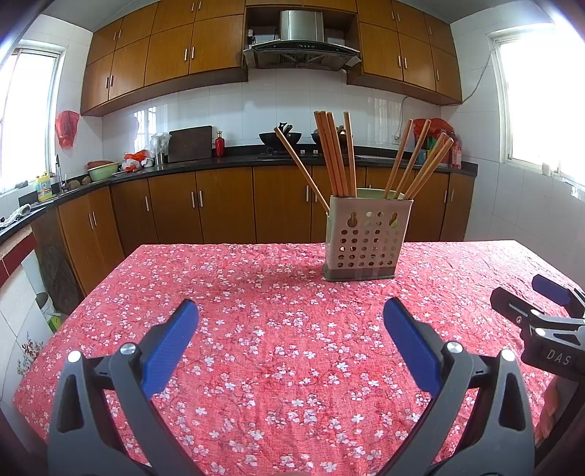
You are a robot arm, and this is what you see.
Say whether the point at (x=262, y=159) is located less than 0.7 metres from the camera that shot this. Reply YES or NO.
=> NO.
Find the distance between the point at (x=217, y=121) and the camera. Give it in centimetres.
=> About 169.7 centimetres from the camera.
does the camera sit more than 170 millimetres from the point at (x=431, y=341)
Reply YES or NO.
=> NO.
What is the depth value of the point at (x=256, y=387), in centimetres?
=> About 18.7 centimetres.
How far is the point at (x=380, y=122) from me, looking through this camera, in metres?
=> I'd estimate 1.808 metres.
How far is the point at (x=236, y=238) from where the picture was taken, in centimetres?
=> That's 151.9 centimetres.
